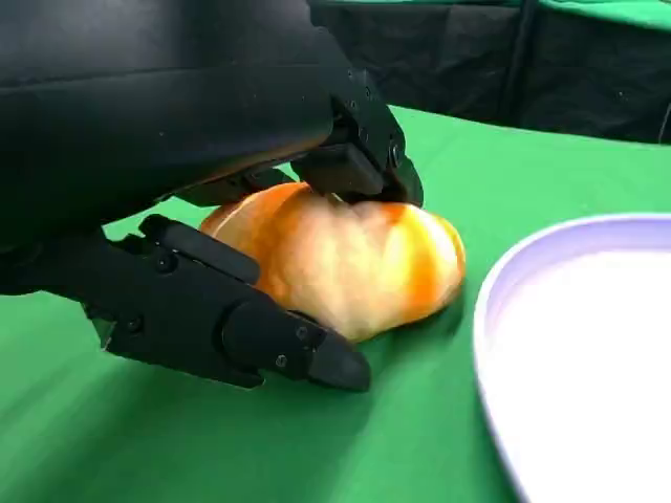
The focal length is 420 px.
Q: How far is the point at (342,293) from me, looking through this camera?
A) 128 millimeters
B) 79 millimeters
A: A)
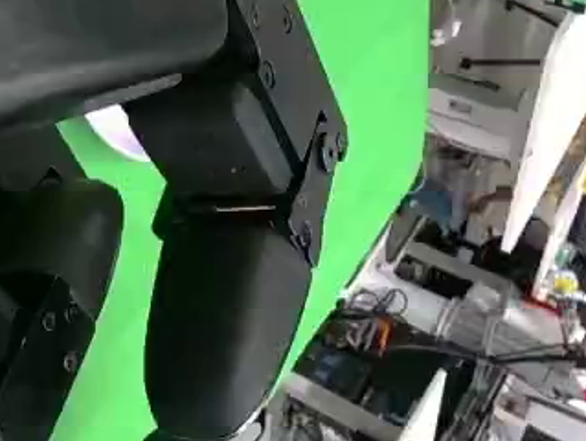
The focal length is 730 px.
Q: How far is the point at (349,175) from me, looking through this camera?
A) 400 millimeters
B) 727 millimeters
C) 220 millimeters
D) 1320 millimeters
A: B)
